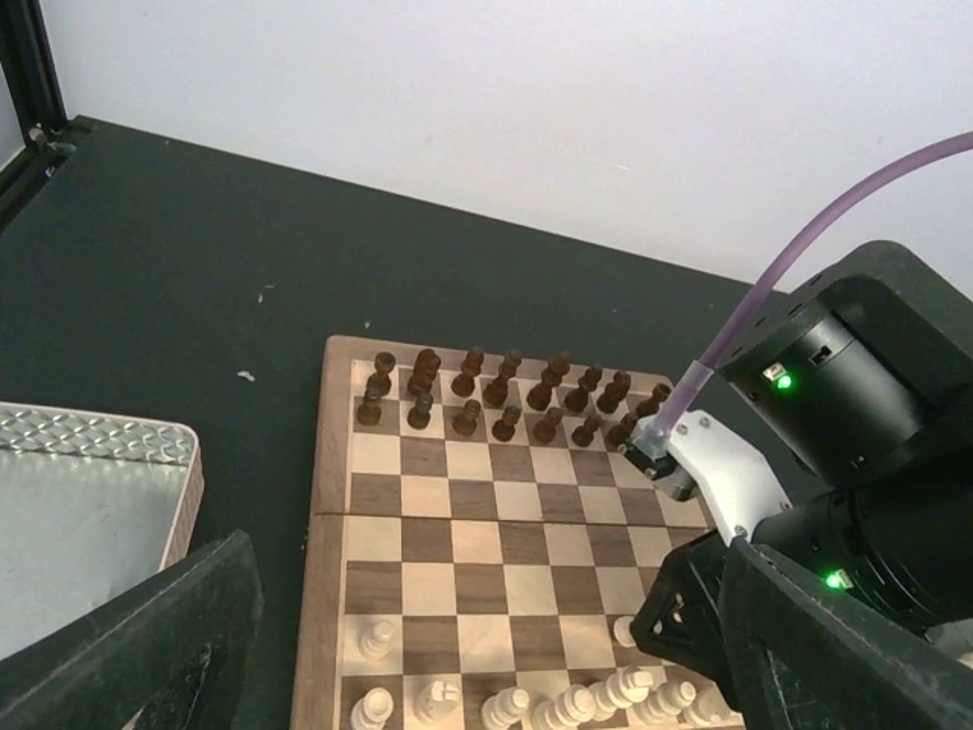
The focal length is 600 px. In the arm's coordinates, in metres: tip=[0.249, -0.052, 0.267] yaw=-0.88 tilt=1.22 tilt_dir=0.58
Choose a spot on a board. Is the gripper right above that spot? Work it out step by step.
Board: pixel (502, 533)
Spot straight below the gripper: below the image
Error right in the image ≈ 0.078 m
Error up in the image ≈ 0.139 m
Image right, in the arm's axes = (cos(yaw), sin(yaw)) = (cos(-0.88), sin(-0.88)) = (0.637, -0.771)
Image up, in the arm's axes = (-sin(yaw), cos(yaw)) = (0.771, 0.637)
Move = error right × image right + error up × image up = 0.078 × (0.637, -0.771) + 0.139 × (0.771, 0.637) = (0.157, 0.028) m
Target = tip + move = (0.249, -0.052) + (0.157, 0.028) = (0.406, -0.024) m
Distance to move = √(0.157² + 0.028²) = 0.159 m
Lined up (within 0.02 m)? 0.159 ≥ 0.02, so no
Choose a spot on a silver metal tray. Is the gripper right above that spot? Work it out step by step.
Silver metal tray: pixel (91, 487)
Spot straight below the gripper: below the image
Error right in the image ≈ -0.160 m
Error up in the image ≈ 0.138 m
Image right, in the arm's axes = (cos(yaw), sin(yaw)) = (cos(-0.88), sin(-0.88)) = (0.637, -0.771)
Image up, in the arm's axes = (-sin(yaw), cos(yaw)) = (0.771, 0.637)
Move = error right × image right + error up × image up = -0.160 × (0.637, -0.771) + 0.138 × (0.771, 0.637) = (0.004, 0.211) m
Target = tip + move = (0.249, -0.052) + (0.004, 0.211) = (0.253, 0.159) m
Distance to move = √(0.004² + 0.211²) = 0.211 m
Lined up (within 0.02 m)? 0.211 ≥ 0.02, so no
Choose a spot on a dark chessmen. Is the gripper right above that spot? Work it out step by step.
Dark chessmen: pixel (502, 396)
Spot straight below the gripper: below the image
Error right in the image ≈ 0.075 m
Error up in the image ≈ 0.242 m
Image right, in the arm's axes = (cos(yaw), sin(yaw)) = (cos(-0.88), sin(-0.88)) = (0.637, -0.771)
Image up, in the arm's axes = (-sin(yaw), cos(yaw)) = (0.771, 0.637)
Move = error right × image right + error up × image up = 0.075 × (0.637, -0.771) + 0.242 × (0.771, 0.637) = (0.234, 0.096) m
Target = tip + move = (0.249, -0.052) + (0.234, 0.096) = (0.483, 0.044) m
Distance to move = √(0.234² + 0.096²) = 0.253 m
Lined up (within 0.02 m)? 0.253 ≥ 0.02, so no
